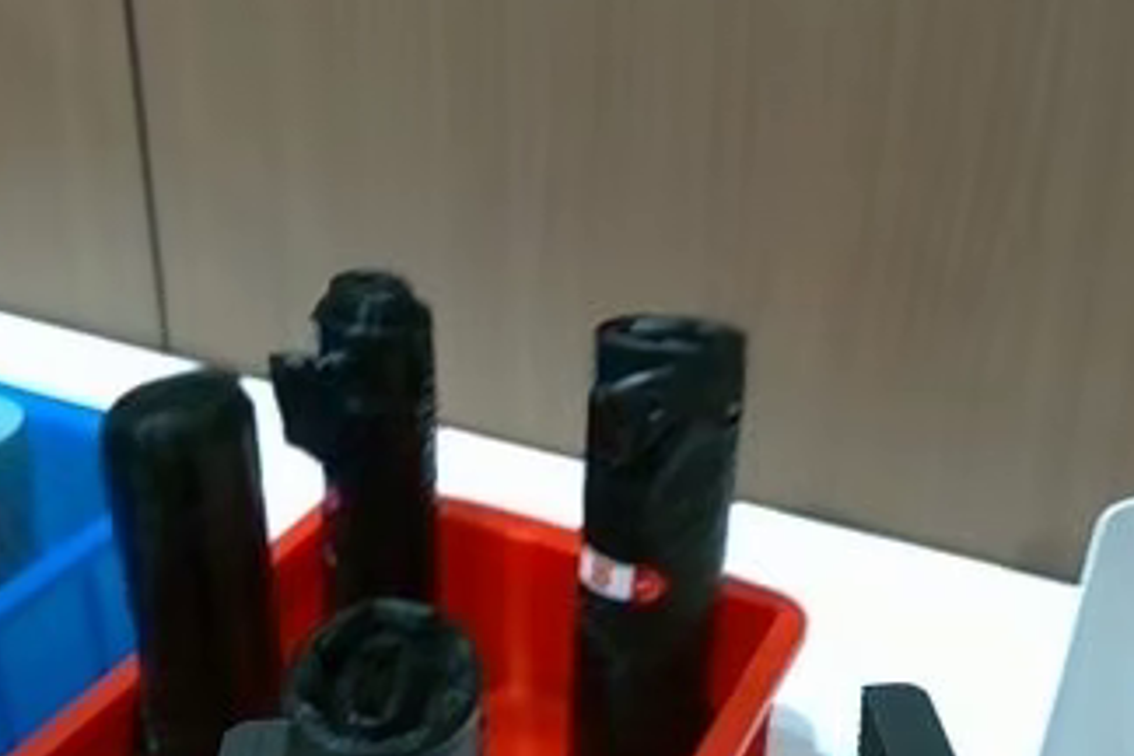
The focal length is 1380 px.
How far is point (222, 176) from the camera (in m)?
0.70
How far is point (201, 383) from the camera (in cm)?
36.7
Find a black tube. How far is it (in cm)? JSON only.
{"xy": [183, 432], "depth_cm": 35.3}
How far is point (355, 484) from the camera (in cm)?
44.8
